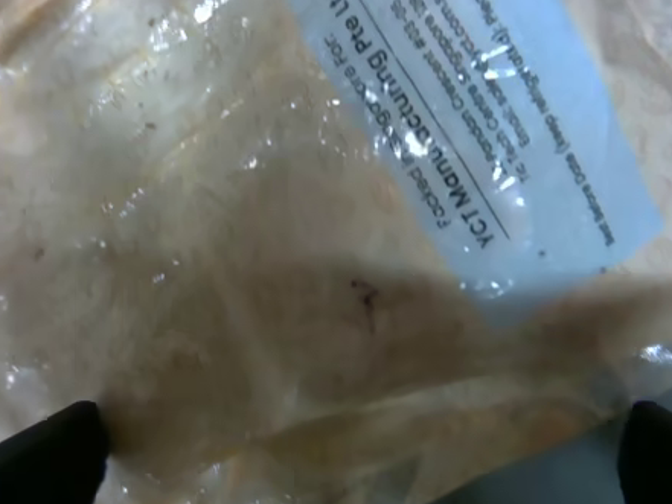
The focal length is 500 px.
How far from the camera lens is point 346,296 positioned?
3.63 inches

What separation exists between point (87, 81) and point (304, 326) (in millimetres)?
65

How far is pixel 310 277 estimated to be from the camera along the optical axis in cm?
9.3

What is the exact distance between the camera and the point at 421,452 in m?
0.101

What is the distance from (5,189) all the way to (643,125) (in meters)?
0.125

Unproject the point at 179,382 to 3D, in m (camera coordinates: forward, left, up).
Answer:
(0.098, 0.031, -0.026)

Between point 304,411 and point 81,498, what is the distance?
4.2cm

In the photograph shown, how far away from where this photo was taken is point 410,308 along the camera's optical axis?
0.092m

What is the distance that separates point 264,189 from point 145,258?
0.028 meters

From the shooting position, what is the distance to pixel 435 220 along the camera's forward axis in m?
0.091

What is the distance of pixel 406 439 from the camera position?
101 millimetres

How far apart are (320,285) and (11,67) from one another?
7.8 cm

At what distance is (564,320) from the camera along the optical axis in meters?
0.094

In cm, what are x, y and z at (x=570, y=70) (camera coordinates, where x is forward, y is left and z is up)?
(9.0, -4.3, 3.3)

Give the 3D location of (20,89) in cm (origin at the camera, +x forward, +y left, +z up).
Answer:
(10.2, 6.5, 3.4)

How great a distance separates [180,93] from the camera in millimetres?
95

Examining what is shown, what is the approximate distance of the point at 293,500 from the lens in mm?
101

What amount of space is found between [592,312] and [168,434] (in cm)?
8.6
